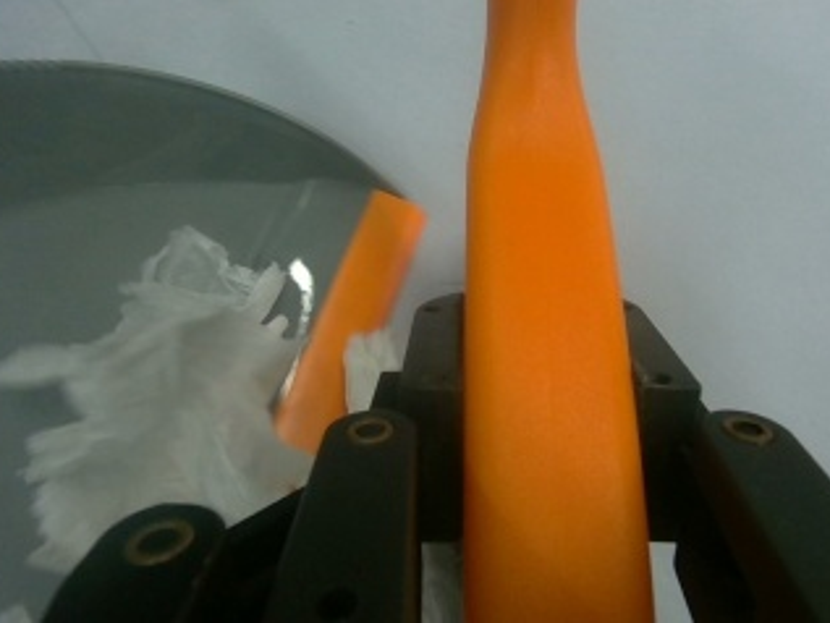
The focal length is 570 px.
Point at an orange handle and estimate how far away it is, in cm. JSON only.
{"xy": [556, 514], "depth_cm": 6.9}
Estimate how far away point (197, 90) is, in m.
0.191
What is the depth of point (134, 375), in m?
0.139
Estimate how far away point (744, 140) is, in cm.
19.2
